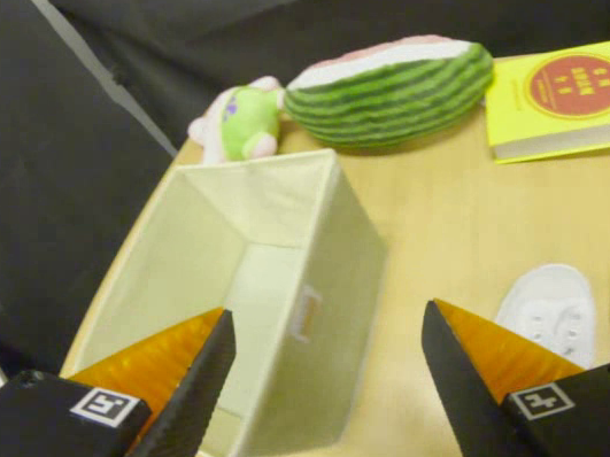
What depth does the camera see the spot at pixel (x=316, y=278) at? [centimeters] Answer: Around 25.4 centimeters.
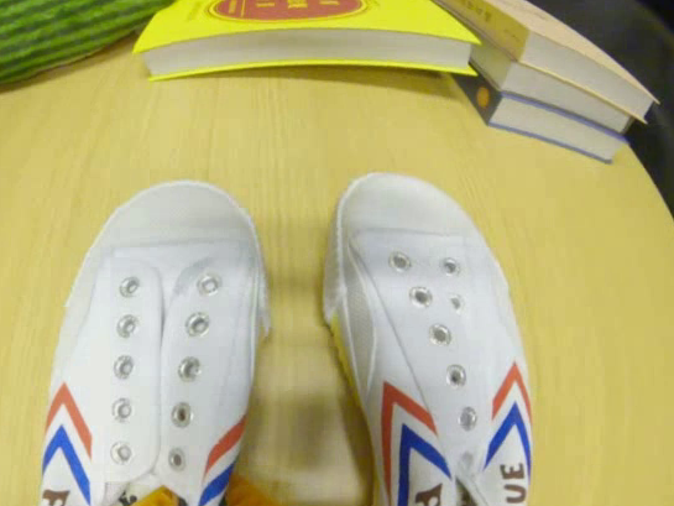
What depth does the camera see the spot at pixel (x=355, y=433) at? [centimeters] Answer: Around 16.4 centimeters.
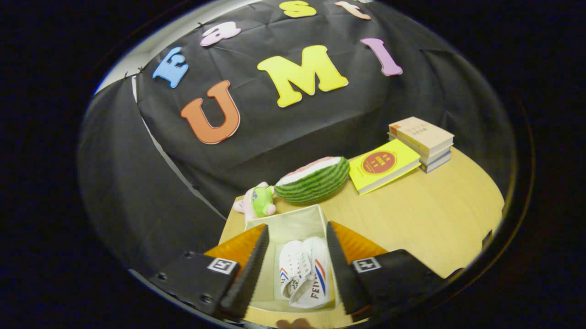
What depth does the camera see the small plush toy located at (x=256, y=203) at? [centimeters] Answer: Around 52.1 centimeters.
